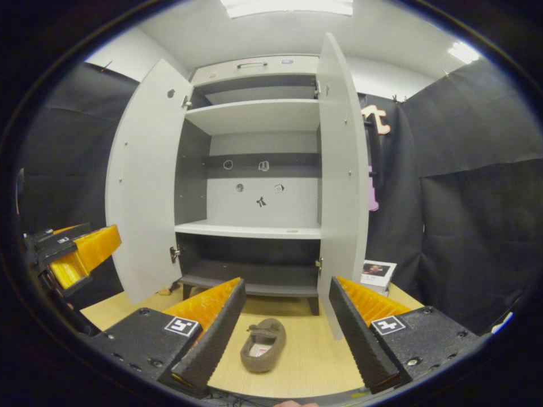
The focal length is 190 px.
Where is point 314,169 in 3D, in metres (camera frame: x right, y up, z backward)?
(0.178, 0.161, -0.738)

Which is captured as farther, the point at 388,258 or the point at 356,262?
the point at 388,258

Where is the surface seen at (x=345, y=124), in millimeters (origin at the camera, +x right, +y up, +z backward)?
(115, 144, -245)

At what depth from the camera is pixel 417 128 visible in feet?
2.69

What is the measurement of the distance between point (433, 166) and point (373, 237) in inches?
25.59

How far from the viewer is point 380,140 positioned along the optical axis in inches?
37.03

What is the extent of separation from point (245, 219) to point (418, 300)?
1331 mm

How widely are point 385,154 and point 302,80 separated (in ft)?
2.41

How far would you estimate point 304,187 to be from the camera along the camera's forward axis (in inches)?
29.33

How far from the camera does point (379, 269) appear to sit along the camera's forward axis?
0.61 meters

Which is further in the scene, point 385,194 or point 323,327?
point 385,194

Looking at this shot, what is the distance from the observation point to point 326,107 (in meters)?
0.37

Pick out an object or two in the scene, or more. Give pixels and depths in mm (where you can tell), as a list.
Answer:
- cabinet shelf (251, 229)
- small white box (378, 271): 594 mm

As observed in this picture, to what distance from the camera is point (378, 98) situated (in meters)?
0.96

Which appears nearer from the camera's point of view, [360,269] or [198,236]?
[360,269]

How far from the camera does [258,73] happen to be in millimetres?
515

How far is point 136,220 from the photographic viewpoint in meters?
0.36

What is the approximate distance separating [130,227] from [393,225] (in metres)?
1.25
